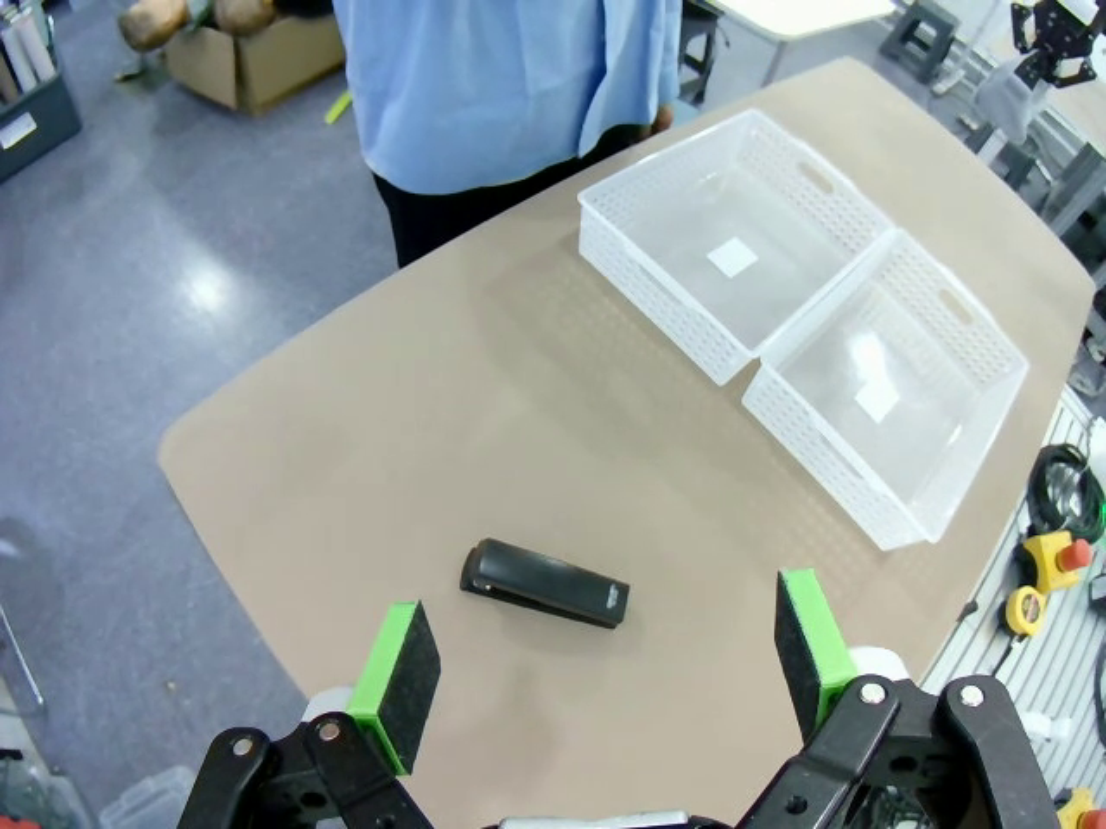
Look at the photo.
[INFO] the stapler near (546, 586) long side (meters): 0.116
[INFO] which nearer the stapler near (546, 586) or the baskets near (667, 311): stapler
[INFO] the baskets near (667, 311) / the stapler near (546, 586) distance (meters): 0.268
